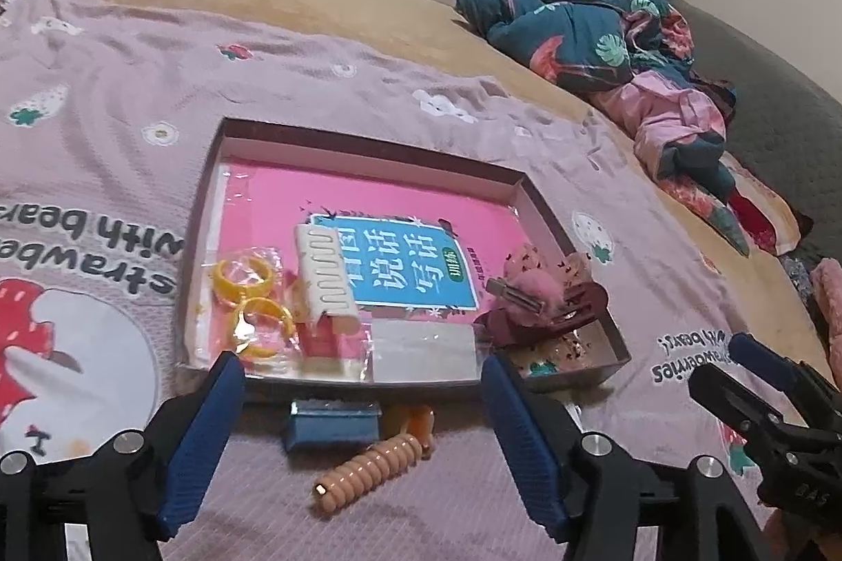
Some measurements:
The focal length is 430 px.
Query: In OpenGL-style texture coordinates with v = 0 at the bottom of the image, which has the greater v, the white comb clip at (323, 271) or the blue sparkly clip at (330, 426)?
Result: the white comb clip
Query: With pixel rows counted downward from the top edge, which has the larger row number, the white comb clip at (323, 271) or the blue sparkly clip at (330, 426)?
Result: the blue sparkly clip
